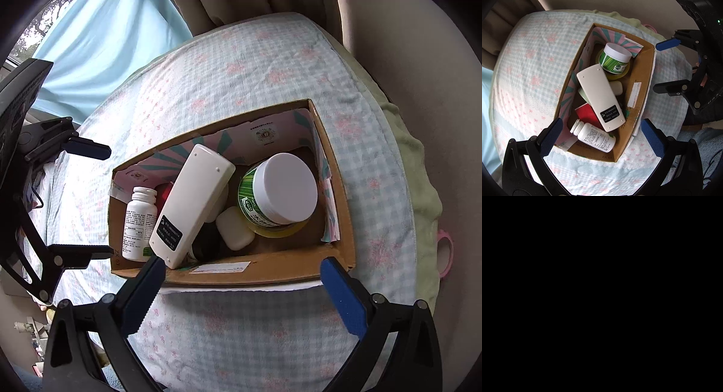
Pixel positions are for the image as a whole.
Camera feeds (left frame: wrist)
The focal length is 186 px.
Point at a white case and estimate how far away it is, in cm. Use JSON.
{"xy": [235, 234], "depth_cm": 24.4}
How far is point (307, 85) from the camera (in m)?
0.263
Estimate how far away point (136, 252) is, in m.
0.221
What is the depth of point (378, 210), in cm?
19.5
